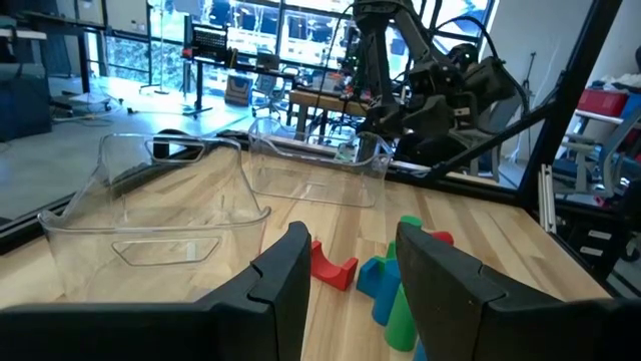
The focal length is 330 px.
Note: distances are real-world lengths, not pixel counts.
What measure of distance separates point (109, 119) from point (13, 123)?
0.924 meters

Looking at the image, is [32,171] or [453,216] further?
[32,171]

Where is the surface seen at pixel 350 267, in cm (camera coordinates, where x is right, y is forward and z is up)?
(3.0, 36.5, -9.4)

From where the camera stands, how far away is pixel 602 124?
2612 mm

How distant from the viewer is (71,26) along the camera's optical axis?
374.7 cm

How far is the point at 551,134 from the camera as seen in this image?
0.684m

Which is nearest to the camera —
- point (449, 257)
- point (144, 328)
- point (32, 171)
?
point (144, 328)

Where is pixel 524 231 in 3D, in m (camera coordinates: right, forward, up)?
(0.377, 0.605, -0.089)

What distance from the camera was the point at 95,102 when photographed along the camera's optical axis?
366.9 centimetres

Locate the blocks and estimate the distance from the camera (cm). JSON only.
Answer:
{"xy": [386, 286], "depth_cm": 32.7}

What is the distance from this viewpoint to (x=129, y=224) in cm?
42.0

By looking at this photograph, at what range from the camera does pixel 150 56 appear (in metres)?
3.932

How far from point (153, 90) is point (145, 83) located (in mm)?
125

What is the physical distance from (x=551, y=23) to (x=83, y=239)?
430.7 cm

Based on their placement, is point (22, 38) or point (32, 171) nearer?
point (32, 171)

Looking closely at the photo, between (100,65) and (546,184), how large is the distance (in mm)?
4943

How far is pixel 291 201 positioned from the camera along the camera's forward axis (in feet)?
1.837

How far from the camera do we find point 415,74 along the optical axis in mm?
543
